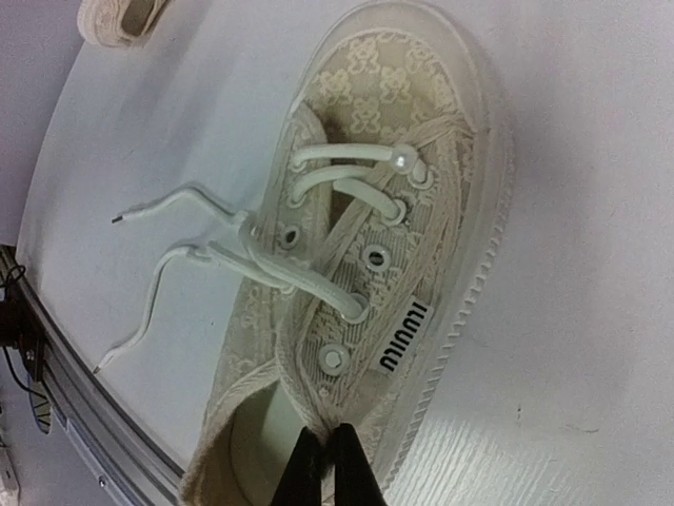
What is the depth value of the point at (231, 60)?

~240 mm

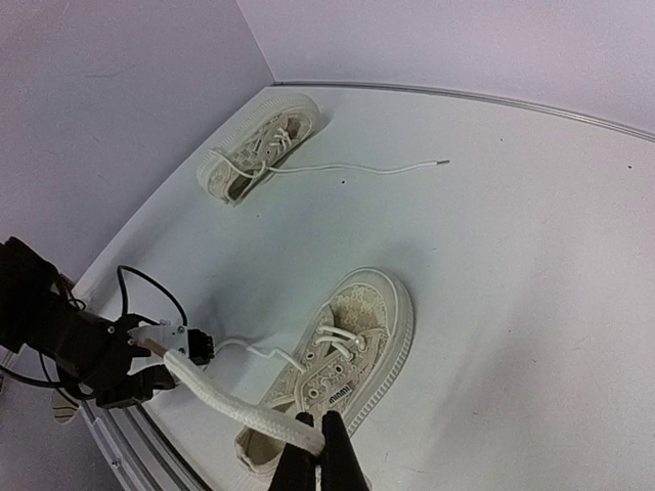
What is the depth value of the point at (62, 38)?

~478 mm

